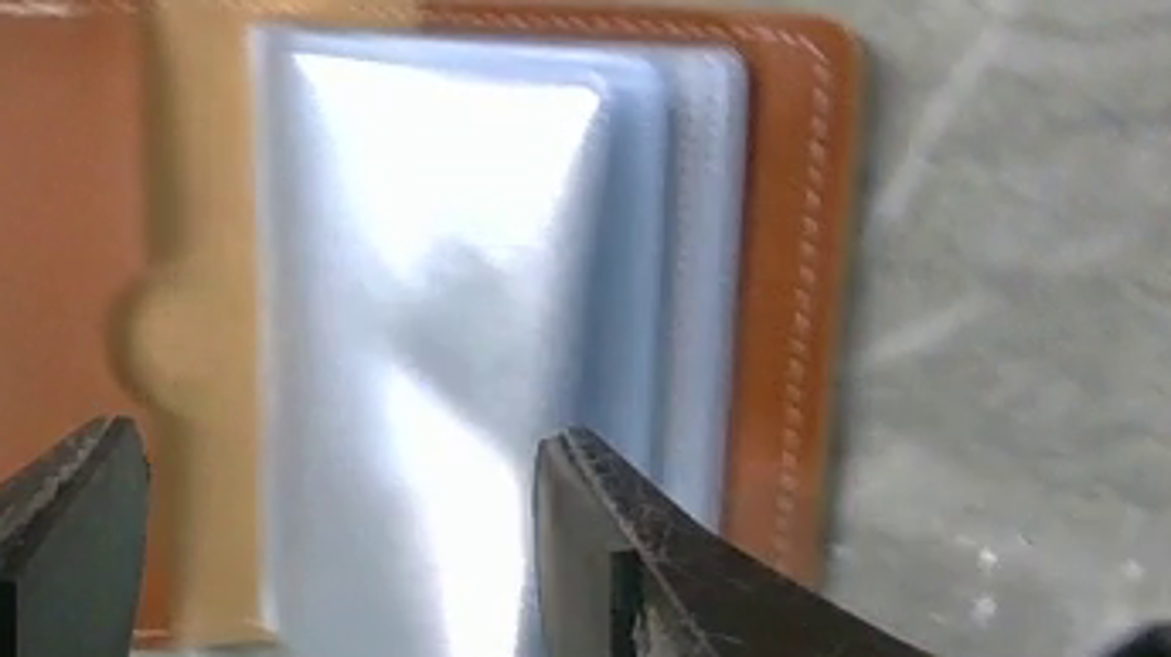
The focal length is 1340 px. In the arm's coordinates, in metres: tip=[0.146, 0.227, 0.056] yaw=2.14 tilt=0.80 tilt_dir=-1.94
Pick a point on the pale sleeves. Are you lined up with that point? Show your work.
Pale sleeves: at (434, 318)
Spot straight below the gripper: (468, 379)
Offset right in the image ≈ -0.006 m
Offset up in the image ≈ 0.006 m
Image right, in the arm's axes = (cos(yaw), sin(yaw)) = (cos(2.14), sin(2.14)) = (-0.539, 0.842)
Image up, in the arm's axes = (-sin(yaw), cos(yaw)) = (-0.842, -0.539)
Move = offset right × image right + offset up × image up = -0.006 × (-0.539, 0.842) + 0.006 × (-0.842, -0.539) = (-0.002, -0.008) m
Goal = tip + move = (0.146, 0.227) + (-0.002, -0.008) = (0.144, 0.219) m
Length of the move = √((-0.002)² + (-0.008)²) = 0.008 m
Lined up (within 0.02 m)? 0.008 < 0.02, so yes
